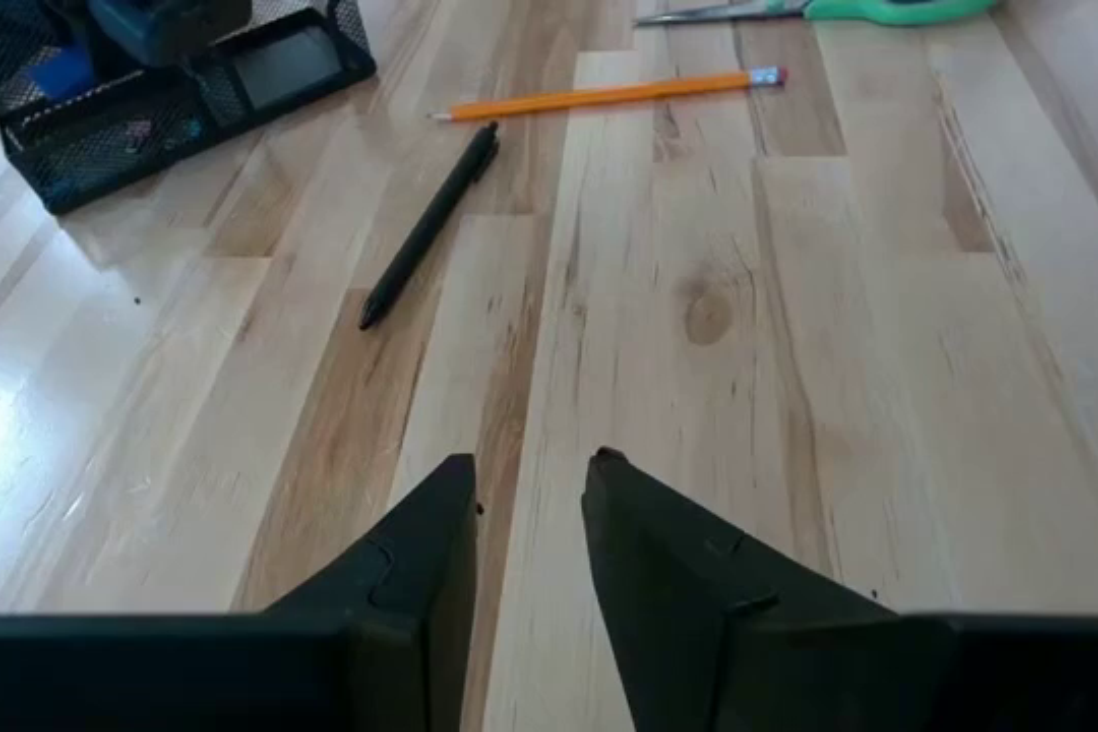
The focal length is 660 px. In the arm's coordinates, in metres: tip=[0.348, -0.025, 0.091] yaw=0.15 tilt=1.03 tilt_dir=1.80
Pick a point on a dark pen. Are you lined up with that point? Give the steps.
Dark pen: at (472, 163)
Spot straight below the gripper: (565, 659)
Error right in the image ≈ -0.026 m
Error up in the image ≈ 0.228 m
Image right, in the arm's axes = (cos(yaw), sin(yaw)) = (cos(0.15), sin(0.15)) = (0.989, 0.149)
Image up, in the arm's axes = (-sin(yaw), cos(yaw)) = (-0.149, 0.989)
Move = error right × image right + error up × image up = -0.026 × (0.989, 0.149) + 0.228 × (-0.149, 0.989) = (-0.060, 0.222) m
Goal = tip + move = (0.348, -0.025) + (-0.060, 0.222) = (0.288, 0.197) m
Length of the move = √((-0.060)² + 0.222²) = 0.230 m
Lined up (within 0.02 m)? 0.230 ≥ 0.02, so no
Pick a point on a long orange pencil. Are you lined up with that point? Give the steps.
Long orange pencil: at (763, 78)
Spot straight below the gripper: (565, 659)
Error right in the image ≈ 0.124 m
Error up in the image ≈ 0.273 m
Image right, in the arm's axes = (cos(yaw), sin(yaw)) = (cos(0.15), sin(0.15)) = (0.989, 0.149)
Image up, in the arm's axes = (-sin(yaw), cos(yaw)) = (-0.149, 0.989)
Move = error right × image right + error up × image up = 0.124 × (0.989, 0.149) + 0.273 × (-0.149, 0.989) = (0.082, 0.288) m
Goal = tip + move = (0.348, -0.025) + (0.082, 0.288) = (0.430, 0.263) m
Length of the move = √(0.082² + 0.288²) = 0.299 m
Lined up (within 0.02 m)? 0.299 ≥ 0.02, so no
